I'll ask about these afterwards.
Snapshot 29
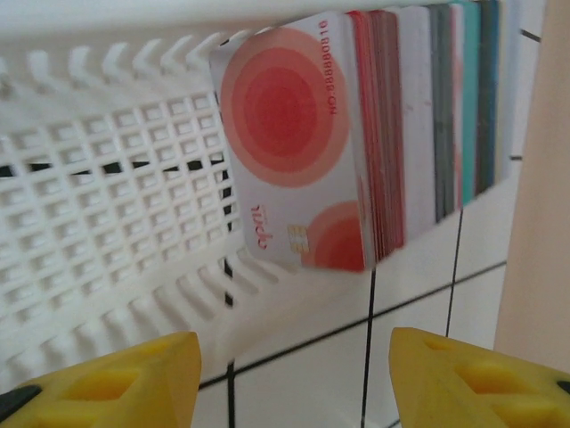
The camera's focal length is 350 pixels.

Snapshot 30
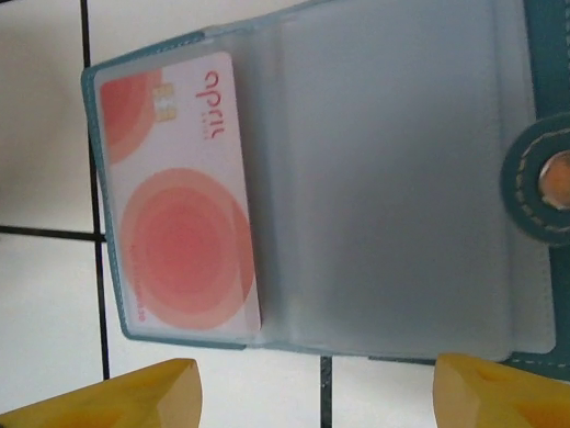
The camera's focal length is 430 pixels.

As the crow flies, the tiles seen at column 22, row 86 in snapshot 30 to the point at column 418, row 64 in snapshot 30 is 16.8 cm.
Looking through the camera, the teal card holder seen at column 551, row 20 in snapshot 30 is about 9.6 cm away.
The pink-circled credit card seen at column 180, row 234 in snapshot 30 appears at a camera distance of 14.3 cm.
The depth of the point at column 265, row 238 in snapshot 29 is 14.6 cm.
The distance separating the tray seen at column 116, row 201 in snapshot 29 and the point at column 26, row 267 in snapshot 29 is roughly 3.5 cm.
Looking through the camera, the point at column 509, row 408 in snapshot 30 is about 6.5 cm away.
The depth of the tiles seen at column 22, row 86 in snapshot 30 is 19.0 cm.
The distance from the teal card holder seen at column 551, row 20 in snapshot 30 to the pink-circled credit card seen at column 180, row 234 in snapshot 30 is 11.7 cm.
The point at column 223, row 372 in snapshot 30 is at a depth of 15.3 cm.
